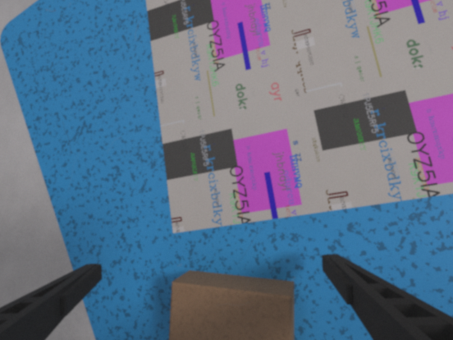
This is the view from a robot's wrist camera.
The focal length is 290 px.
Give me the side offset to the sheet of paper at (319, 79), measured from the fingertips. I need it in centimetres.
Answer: Approximately 4.9 cm right.
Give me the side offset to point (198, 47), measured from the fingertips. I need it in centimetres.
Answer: Approximately 1.0 cm left.
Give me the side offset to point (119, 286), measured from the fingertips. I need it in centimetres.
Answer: Approximately 5.0 cm left.
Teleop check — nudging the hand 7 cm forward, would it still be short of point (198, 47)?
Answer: Nope
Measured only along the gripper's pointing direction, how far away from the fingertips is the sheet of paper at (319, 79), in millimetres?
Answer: About 27 mm.
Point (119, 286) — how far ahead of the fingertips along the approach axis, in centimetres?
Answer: 3.7 cm ahead.
